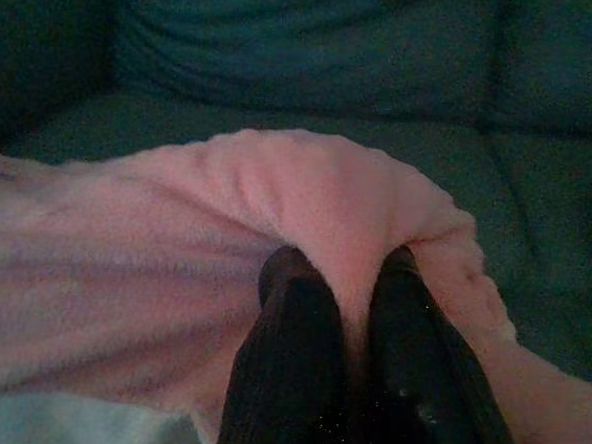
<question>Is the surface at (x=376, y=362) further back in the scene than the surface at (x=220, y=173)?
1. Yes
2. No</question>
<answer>2.</answer>
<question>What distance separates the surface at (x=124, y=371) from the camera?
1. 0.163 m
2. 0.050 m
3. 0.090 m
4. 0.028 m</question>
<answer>3.</answer>
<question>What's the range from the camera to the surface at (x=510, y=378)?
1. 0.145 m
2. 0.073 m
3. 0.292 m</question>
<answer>2.</answer>
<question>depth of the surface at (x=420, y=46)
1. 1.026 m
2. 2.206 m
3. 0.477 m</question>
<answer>3.</answer>
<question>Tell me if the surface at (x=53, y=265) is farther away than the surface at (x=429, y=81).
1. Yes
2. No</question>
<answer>2.</answer>
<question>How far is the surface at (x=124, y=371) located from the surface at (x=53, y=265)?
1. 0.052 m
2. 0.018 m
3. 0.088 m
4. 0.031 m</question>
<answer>4.</answer>
